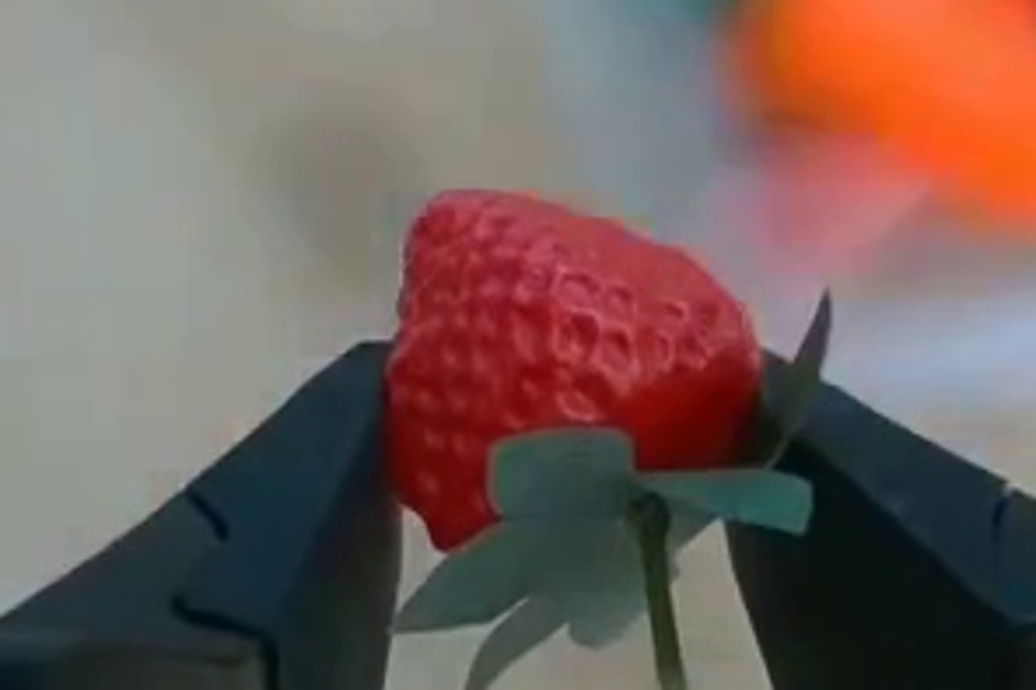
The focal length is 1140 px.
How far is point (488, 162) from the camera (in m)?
0.23
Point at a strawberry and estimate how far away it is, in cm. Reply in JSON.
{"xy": [572, 327], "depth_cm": 9.3}
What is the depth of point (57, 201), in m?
0.23
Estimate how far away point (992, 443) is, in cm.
21.1
